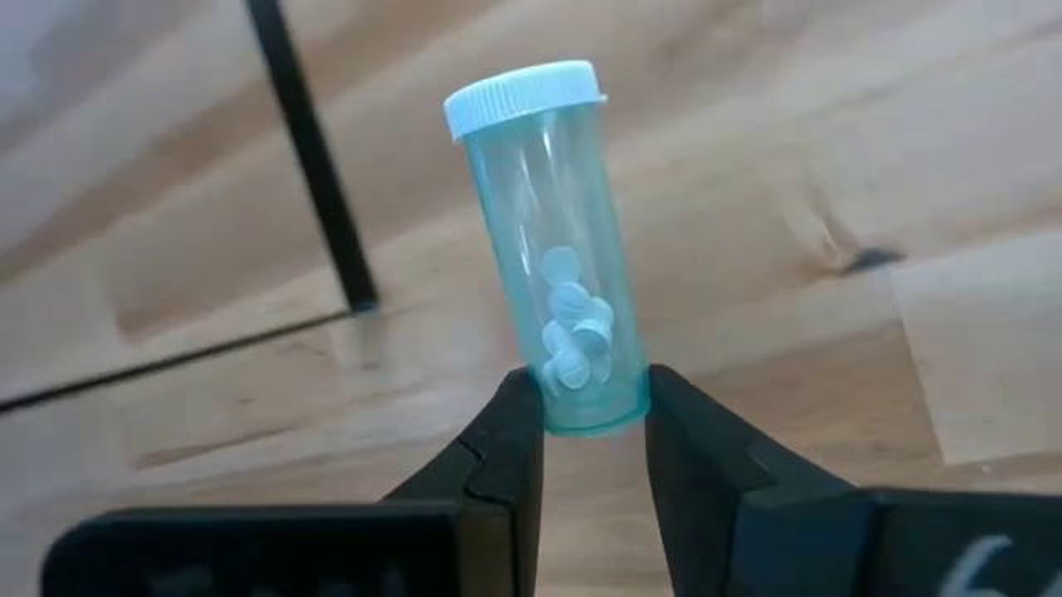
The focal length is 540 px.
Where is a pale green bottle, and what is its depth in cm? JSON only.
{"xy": [548, 249], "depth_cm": 9.2}
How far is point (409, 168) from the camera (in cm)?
15.2
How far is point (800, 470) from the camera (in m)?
0.065
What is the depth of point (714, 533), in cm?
6.6
